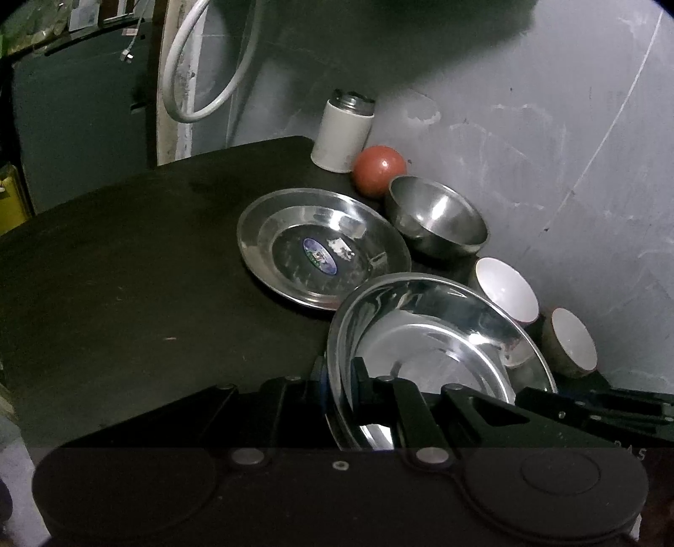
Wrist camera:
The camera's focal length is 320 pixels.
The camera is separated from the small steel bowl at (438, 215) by 0.36 meters.
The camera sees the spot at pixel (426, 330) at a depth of 0.22 meters.
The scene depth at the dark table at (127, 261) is 0.23 meters.
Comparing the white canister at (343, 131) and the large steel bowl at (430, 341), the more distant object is the white canister.
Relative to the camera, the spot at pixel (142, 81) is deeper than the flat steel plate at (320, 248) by 0.29 meters.
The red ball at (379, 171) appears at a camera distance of 0.36 meters.
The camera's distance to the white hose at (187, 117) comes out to 0.43 meters.
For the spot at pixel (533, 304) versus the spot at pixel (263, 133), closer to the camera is the spot at pixel (533, 304).
